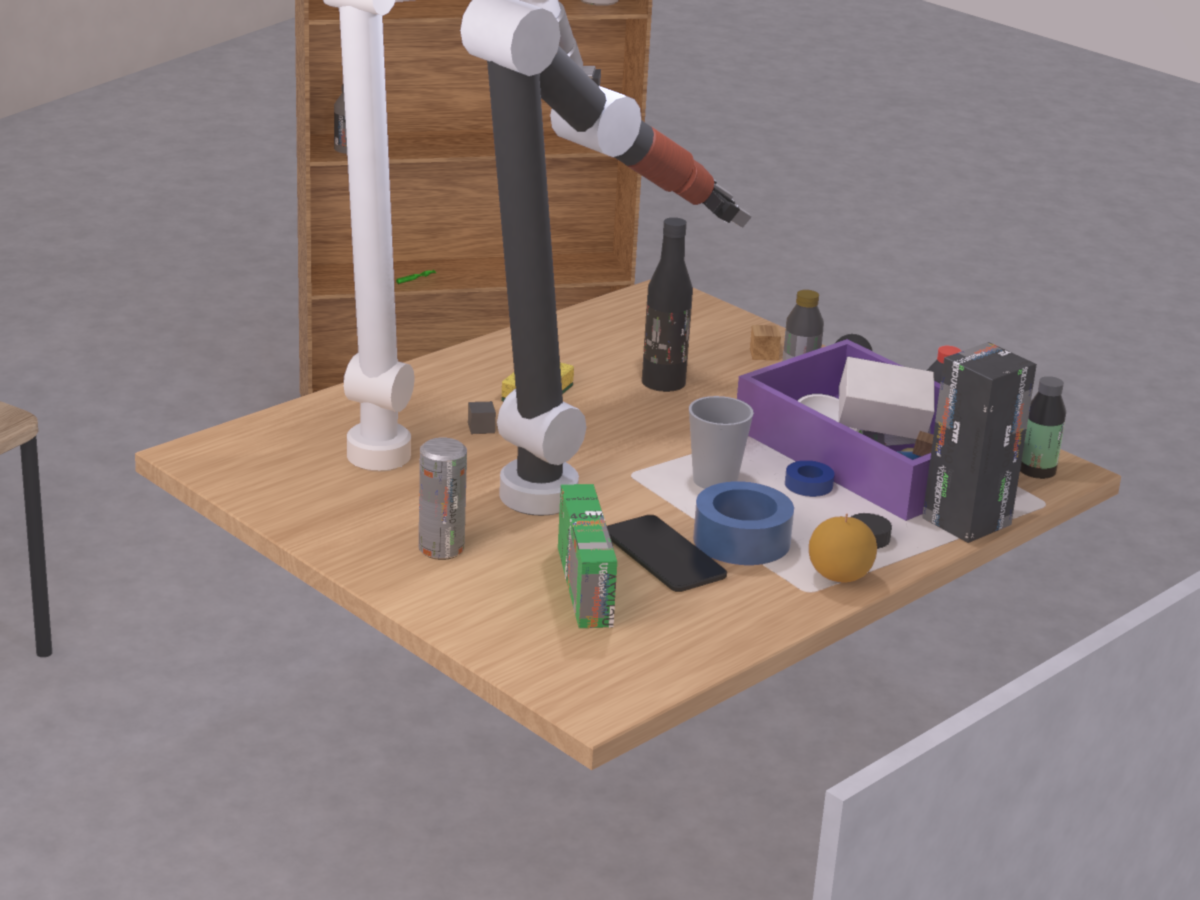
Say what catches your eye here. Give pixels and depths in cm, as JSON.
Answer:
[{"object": "phone", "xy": [665, 553], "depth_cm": 253.0}, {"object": "cube", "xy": [481, 417], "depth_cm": 278.0}]

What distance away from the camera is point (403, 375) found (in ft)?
8.707

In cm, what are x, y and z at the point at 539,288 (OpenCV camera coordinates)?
(-6.8, -18.2, 247.3)

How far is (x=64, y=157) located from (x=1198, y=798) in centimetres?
432.7

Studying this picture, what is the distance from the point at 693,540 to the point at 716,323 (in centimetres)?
63.2

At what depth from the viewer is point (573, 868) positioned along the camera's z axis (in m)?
3.407

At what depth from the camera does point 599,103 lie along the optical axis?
2.503 m

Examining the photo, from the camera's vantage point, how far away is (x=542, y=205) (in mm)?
2425

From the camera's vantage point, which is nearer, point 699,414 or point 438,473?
point 438,473

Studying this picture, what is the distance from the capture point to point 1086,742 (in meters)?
2.241

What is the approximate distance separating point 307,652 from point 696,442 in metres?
1.448

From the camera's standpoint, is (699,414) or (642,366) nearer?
(699,414)

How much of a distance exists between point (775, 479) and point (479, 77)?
2.102m

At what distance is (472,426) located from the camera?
278.4 cm

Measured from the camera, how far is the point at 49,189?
5839 mm

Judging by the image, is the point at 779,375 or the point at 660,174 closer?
the point at 660,174

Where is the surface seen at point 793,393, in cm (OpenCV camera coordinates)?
(25.3, -7.4, 287.8)

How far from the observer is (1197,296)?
5592mm
